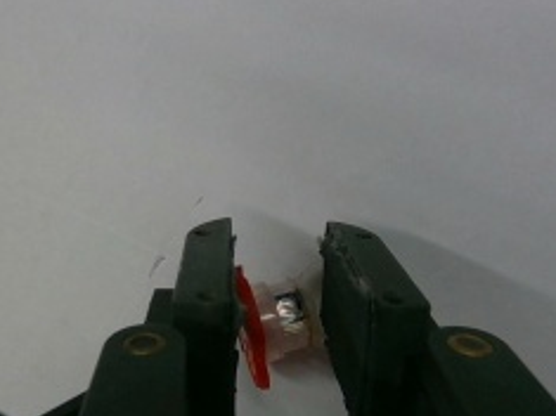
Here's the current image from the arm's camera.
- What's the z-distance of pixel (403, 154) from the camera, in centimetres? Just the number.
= 11.8
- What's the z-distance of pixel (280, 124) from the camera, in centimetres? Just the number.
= 12.6
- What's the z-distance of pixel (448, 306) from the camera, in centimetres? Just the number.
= 10.8
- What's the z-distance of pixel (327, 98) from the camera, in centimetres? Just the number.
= 12.5
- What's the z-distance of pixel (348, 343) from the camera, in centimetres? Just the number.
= 8.0
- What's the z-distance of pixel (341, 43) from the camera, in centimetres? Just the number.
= 12.7
